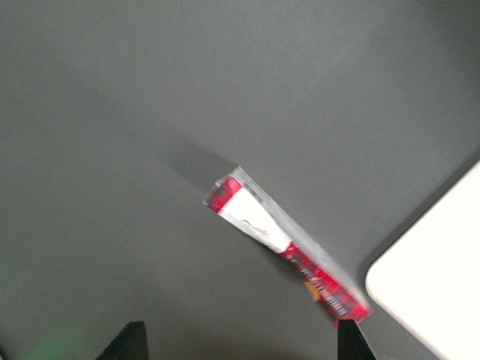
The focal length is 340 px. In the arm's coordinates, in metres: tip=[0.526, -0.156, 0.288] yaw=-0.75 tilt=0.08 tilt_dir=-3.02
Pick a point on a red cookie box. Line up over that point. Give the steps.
Red cookie box: at (284, 246)
Spot straight below the gripper: (260, 228)
Offset right in the picture ≈ 0.023 m
Offset up in the picture ≈ -0.019 m
Picture right, in the arm's axes = (cos(yaw), sin(yaw)) = (cos(-0.75), sin(-0.75)) = (0.732, -0.682)
Picture up, in the arm's axes = (-sin(yaw), cos(yaw)) = (0.682, 0.732)
Move = offset right * picture right + offset up * picture up = 0.023 * (0.732, -0.682) + (-0.019) * (0.682, 0.732) = (0.004, -0.030) m
Goal = tip + move = (0.526, -0.156) + (0.004, -0.030) = (0.530, -0.186) m
Distance to move = sqrt(0.004^2 + (-0.030)^2) = 0.030 m
Lined up to begin with (within 0.02 m)? 0.030 >= 0.02, so no
